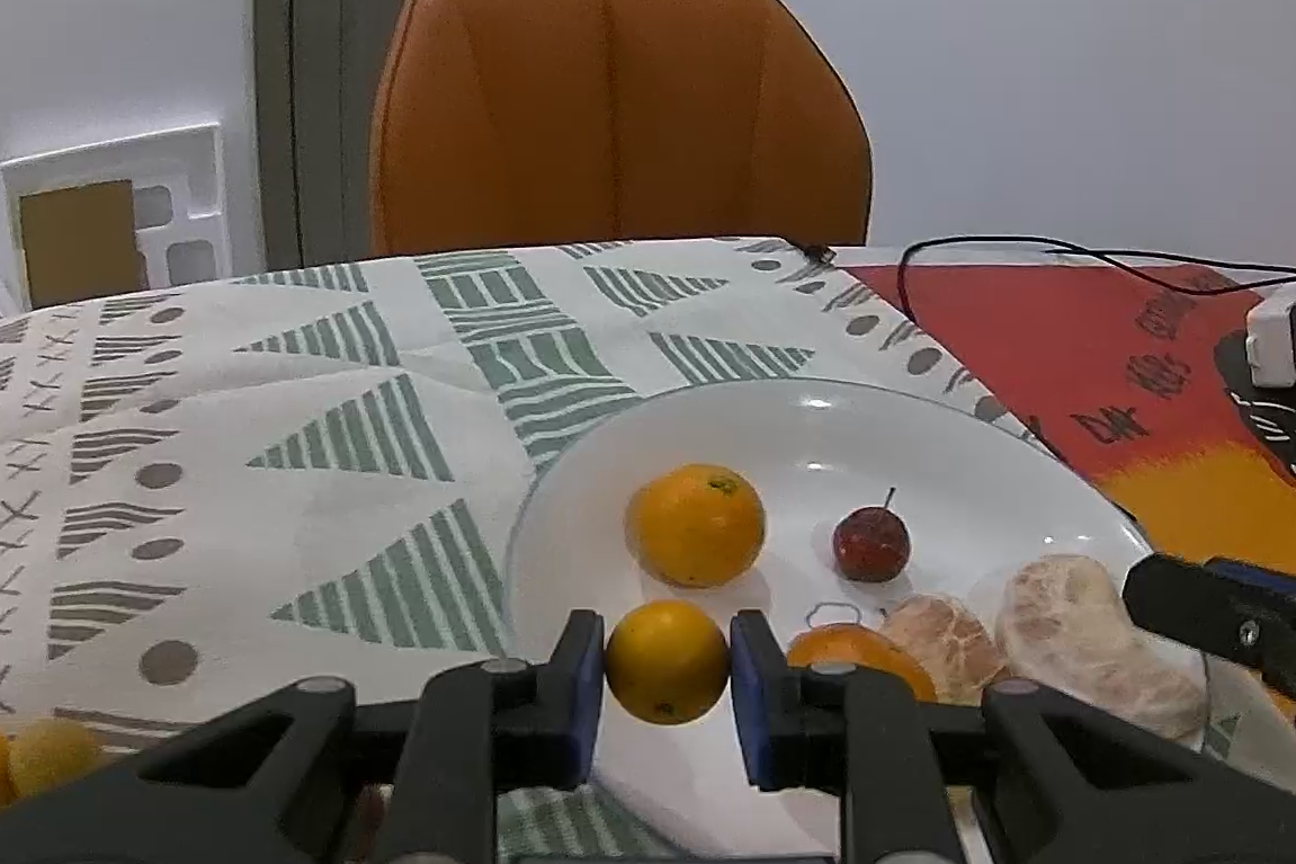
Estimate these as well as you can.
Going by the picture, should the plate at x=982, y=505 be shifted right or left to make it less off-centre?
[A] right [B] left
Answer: [B]
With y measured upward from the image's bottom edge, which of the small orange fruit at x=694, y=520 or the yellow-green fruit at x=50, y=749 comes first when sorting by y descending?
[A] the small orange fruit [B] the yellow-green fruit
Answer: [A]
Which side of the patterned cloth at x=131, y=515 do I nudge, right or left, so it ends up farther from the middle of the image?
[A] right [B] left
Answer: [A]
